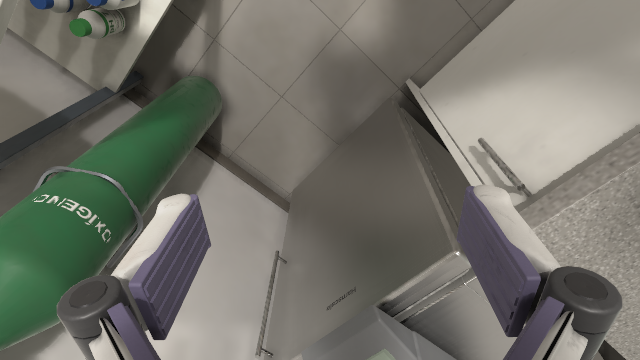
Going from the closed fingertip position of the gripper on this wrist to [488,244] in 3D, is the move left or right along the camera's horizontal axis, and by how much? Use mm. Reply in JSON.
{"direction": "right", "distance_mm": 48}

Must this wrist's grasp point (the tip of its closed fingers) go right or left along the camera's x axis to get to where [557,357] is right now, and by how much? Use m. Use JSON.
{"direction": "right", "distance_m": 0.047}

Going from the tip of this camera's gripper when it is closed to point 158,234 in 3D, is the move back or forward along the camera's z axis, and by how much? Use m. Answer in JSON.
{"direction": "back", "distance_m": 0.025}

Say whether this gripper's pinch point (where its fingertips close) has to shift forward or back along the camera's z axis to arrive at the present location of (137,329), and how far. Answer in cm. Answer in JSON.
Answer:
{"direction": "back", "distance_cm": 5.3}

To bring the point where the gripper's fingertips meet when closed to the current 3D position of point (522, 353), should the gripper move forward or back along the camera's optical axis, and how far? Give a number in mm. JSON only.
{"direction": "back", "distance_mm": 63}

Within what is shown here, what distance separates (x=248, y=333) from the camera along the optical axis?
0.98 m

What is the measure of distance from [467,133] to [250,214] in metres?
0.83

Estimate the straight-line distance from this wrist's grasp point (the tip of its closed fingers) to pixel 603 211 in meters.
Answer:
0.48

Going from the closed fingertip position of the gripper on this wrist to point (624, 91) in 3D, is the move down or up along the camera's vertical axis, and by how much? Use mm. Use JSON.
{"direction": "up", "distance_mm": 148}

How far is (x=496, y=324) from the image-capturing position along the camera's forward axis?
2.173 ft

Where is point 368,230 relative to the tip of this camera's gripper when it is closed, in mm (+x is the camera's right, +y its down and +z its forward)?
(109, 104, 693)

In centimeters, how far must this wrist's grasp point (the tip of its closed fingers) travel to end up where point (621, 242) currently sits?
53.2

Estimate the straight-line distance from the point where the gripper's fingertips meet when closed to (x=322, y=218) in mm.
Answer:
941

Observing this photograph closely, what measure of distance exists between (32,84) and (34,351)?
0.76 meters

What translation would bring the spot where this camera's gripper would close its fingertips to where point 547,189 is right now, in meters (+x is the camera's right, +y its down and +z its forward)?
(0.341, 0.001, 0.405)

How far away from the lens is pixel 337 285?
79.0 cm

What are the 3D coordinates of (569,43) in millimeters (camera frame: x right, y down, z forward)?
(495, -271, 708)

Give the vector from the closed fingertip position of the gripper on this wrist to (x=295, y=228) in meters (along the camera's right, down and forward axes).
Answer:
(-0.086, 0.148, 1.055)

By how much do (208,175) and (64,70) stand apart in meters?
0.56

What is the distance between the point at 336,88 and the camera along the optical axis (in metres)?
1.30
